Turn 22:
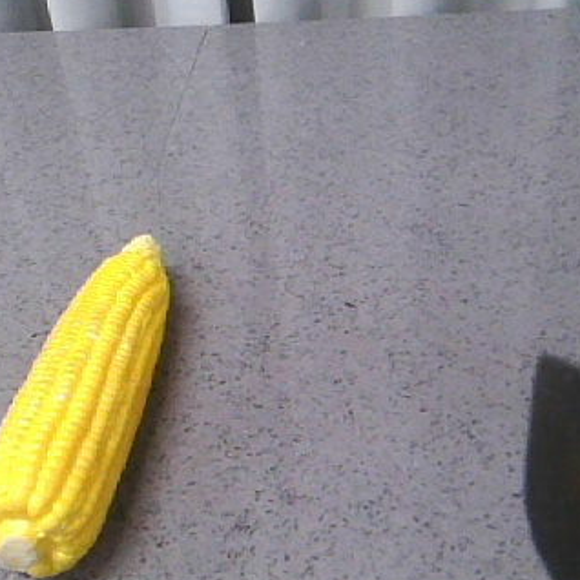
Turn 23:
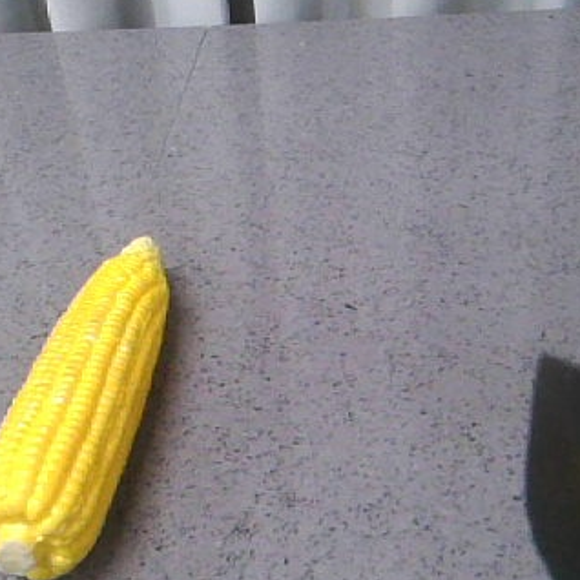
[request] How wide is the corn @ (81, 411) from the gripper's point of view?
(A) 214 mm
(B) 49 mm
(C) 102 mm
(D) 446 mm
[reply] B
